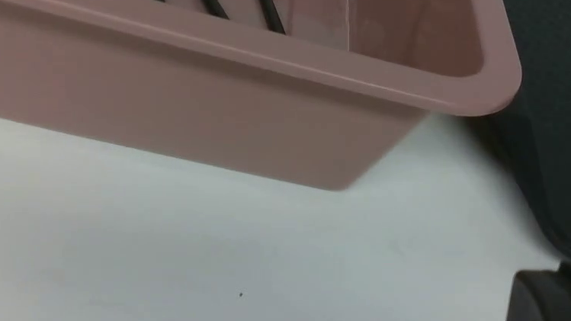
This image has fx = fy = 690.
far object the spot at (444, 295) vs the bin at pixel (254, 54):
the spot at (444, 295)
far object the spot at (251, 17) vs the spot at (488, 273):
the spot at (251, 17)
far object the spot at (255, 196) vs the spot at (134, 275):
the spot at (255, 196)
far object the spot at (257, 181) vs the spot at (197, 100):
the spot at (257, 181)
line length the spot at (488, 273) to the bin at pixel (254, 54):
0.159 meters
